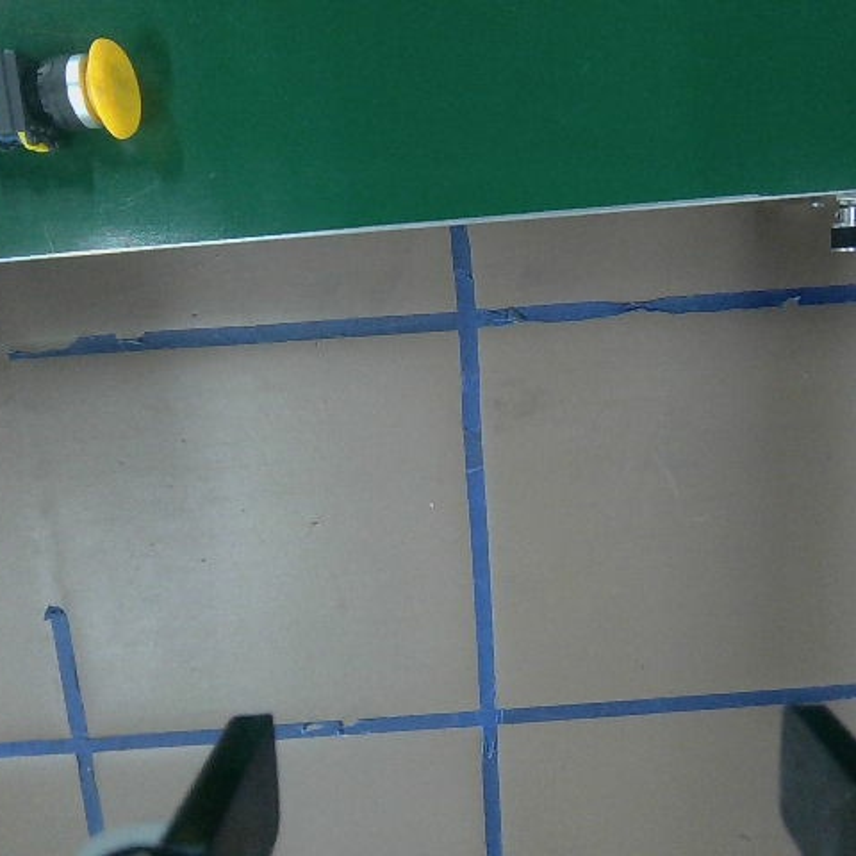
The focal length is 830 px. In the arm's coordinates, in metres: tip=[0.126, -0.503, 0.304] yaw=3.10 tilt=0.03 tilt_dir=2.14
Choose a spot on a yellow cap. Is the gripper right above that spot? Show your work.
Yellow cap: pixel (111, 88)
Spot straight below the gripper: (473, 455)
Error right in the picture ≈ -0.150 m
Error up in the picture ≈ 0.175 m
Picture right, in the arm's axes = (cos(yaw), sin(yaw)) = (cos(3.10), sin(3.10)) = (-0.999, 0.042)
Picture up, in the arm's axes = (-sin(yaw), cos(yaw)) = (-0.042, -0.999)
Move = error right · picture right + error up · picture up = -0.150 · (-0.999, 0.042) + 0.175 · (-0.042, -0.999) = (0.142, -0.181) m
Goal = tip + move = (0.126, -0.503) + (0.142, -0.181) = (0.268, -0.684) m
Distance to move = √(0.142² + (-0.181)²) = 0.230 m
Lined up (within 0.02 m)? 0.230 ≥ 0.02, so no
